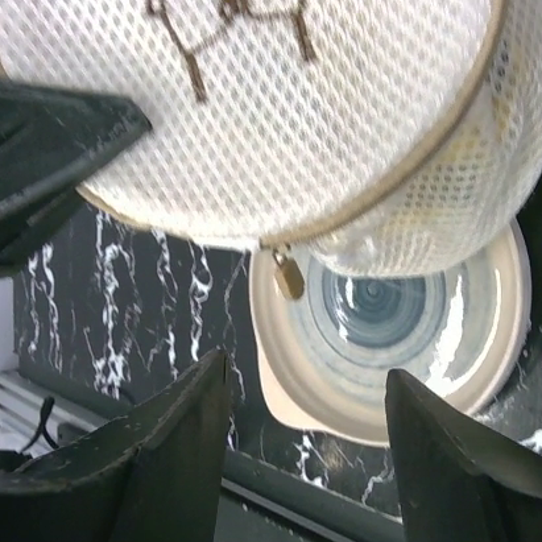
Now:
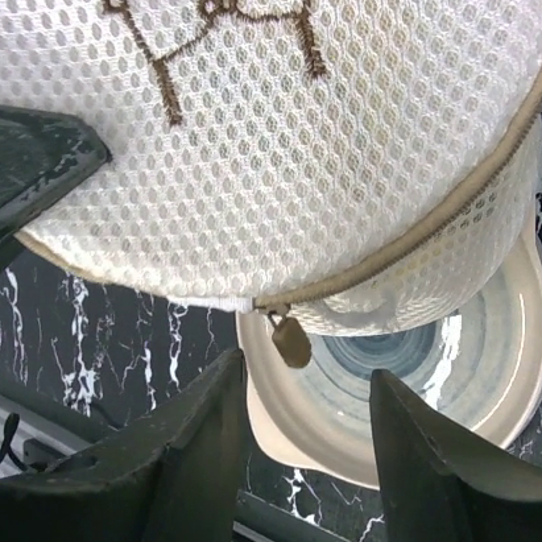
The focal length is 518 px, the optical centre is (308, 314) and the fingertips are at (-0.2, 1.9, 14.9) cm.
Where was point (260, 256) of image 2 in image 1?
[265, 203]
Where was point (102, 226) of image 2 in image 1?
[143, 181]
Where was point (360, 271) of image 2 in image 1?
[343, 215]
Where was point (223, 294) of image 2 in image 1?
[236, 235]
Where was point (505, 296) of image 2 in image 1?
[485, 265]
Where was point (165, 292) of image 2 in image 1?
[191, 234]
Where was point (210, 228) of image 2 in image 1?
[226, 182]
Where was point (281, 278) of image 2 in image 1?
[281, 221]
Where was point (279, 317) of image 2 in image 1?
[280, 256]
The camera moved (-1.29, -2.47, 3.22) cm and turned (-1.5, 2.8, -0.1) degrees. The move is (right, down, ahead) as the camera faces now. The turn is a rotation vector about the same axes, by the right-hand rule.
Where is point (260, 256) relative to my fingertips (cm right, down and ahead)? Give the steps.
In image 1: (265, 203)
Lens distortion: small
Corrected for the turn = (265, 203) rotated by (1.5, -2.8, 0.1) degrees = (239, 188)
Disparity in y = 188 - 256 = -68 px
Pixels from centre = 188 - 314 = -126 px
Depth = (focal length · move down - pixels from centre · move ahead) / disparity = (518 · (-2.47) - (-126) · 3.22) / (-68) = (-1279.46 - (-405.72)) / (-68) = -873.74 / (-68) = 12.8 cm
Right of the camera = (x - centre x) · depth / focal length = (260 - 308) · 12.8 / 518 = -1.2 cm
Down from the camera = (y - centre y) · depth / focal length = (256 - 314) · 12.8 / 518 = -1.4 cm
Offset = (right, down, depth) - fingertips = (-1.2, -1.4, 12.8) - (-0.2, 1.9, 14.9) = (-1.0, -3.3, -2.1) cm
Between the fingers? no
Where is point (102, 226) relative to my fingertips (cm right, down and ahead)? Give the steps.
In image 1: (143, 181)
Lens distortion: small
Corrected for the turn = (143, 181) rotated by (1.5, -2.8, 0.1) degrees = (114, 164)
Disparity in y = 164 - 226 = -62 px
Pixels from centre = 164 - 314 = -150 px
Depth = (focal length · move down - pixels from centre · move ahead) / disparity = (518 · (-2.47) - (-150) · 3.22) / (-62) = (-1279.46 - (-483)) / (-62) = -796.46 / (-62) = 12.8 cm
Right of the camera = (x - centre x) · depth / focal length = (102 - 308) · 12.8 / 518 = -5.1 cm
Down from the camera = (y - centre y) · depth / focal length = (226 - 314) · 12.8 / 518 = -2.2 cm
Offset = (right, down, depth) - fingertips = (-5.1, -2.2, 12.8) - (-0.2, 1.9, 14.9) = (-4.9, -4.1, -2.1) cm
Between the fingers? no
